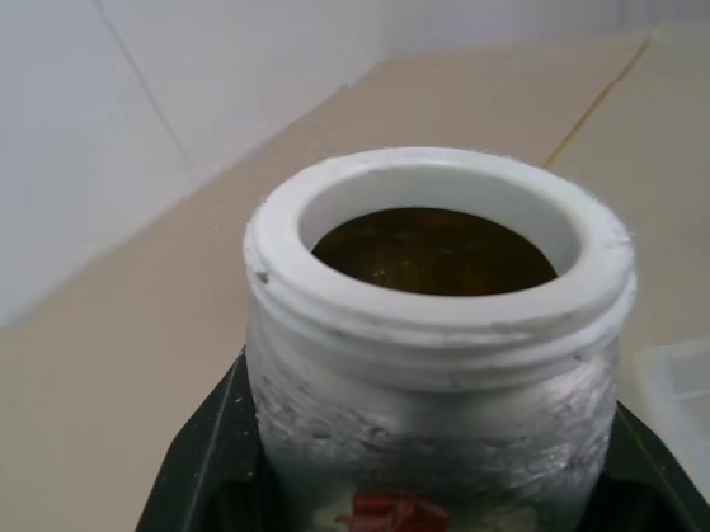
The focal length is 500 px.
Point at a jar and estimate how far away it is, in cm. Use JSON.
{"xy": [465, 403], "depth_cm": 5.1}
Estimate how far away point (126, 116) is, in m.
0.505
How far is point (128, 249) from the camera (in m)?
0.510
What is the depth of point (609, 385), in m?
0.057
